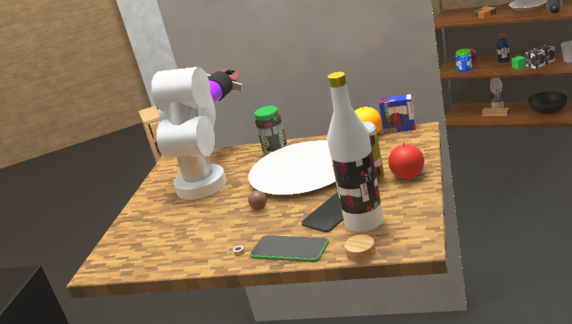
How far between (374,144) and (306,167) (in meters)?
0.216

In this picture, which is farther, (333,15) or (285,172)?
(333,15)

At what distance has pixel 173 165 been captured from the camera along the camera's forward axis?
169.1 cm

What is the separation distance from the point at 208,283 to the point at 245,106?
84.7cm

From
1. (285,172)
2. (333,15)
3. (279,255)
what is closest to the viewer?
(279,255)

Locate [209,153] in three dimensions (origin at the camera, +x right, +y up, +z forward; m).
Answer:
(-0.172, 0.019, 1.476)

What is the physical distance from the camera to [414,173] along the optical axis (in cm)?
134.1

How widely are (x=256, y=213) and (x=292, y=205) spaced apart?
3.06 inches

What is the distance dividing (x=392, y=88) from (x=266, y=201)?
657 millimetres

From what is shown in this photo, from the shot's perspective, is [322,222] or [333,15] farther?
[333,15]

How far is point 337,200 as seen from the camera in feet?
4.387

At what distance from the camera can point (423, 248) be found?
1.141 meters

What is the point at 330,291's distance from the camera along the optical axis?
88.58 inches

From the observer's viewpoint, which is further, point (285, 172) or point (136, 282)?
point (285, 172)

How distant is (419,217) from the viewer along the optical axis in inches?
48.51

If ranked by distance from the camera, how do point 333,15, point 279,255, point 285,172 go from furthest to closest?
point 333,15 > point 285,172 > point 279,255

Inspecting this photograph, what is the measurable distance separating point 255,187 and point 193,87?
255 mm

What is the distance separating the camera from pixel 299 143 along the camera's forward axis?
1598 millimetres

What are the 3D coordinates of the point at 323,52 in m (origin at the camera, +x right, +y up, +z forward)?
(0.105, 0.308, 1.845)

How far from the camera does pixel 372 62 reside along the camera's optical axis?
6.012 feet

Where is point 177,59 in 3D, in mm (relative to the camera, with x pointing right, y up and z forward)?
(-318, 301, 1938)

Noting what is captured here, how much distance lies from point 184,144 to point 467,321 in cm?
121.4

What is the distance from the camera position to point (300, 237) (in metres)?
1.245
